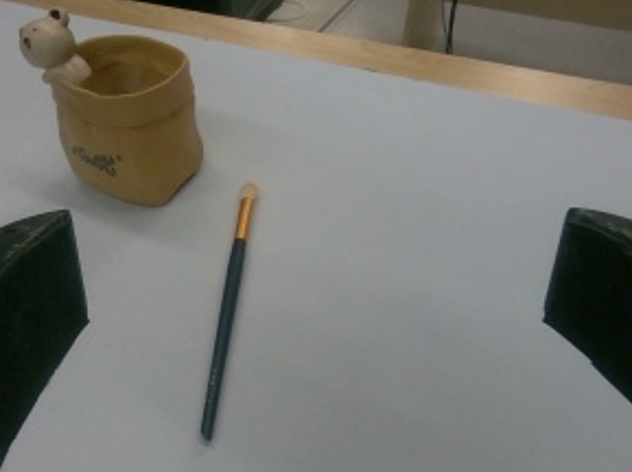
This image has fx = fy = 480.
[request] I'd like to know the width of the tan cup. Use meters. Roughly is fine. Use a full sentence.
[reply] For the tan cup, the width is 0.08 metres.
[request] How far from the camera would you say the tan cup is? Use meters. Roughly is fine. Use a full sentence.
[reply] Looking through the camera, the tan cup is about 0.24 metres away.
